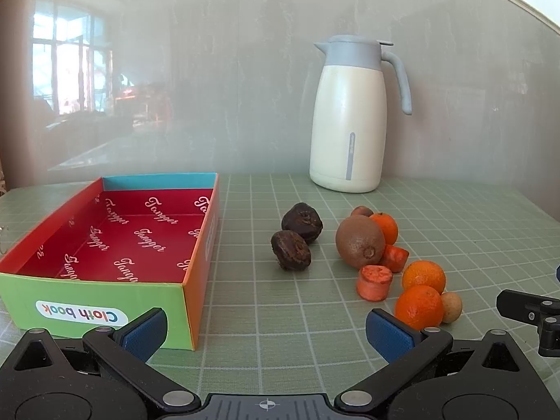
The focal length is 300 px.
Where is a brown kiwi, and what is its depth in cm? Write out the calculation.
Location: (359, 236)
Endpoints: (336, 247), (383, 235)
Span in pixels = √((383 − 336)² + (247 − 235)²) = 49 px
Actual span ≈ 4.6 cm
Distance = focal length × actual span ÷ span in pixels = 300 × 4.6 ÷ 49 = 28.2 cm
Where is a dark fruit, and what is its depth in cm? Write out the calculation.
Location: (291, 251)
Endpoints: (281, 230), (301, 270)
Span in pixels = √((301 − 281)² + (270 − 230)²) = 45 px
Actual span ≈ 4.0 cm
Distance = focal length × actual span ÷ span in pixels = 300 × 4.0 ÷ 45 = 26.7 cm
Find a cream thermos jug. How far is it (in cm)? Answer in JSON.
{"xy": [350, 115], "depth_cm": 43.0}
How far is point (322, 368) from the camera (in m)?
0.18
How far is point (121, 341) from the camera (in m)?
0.09
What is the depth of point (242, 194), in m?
0.47
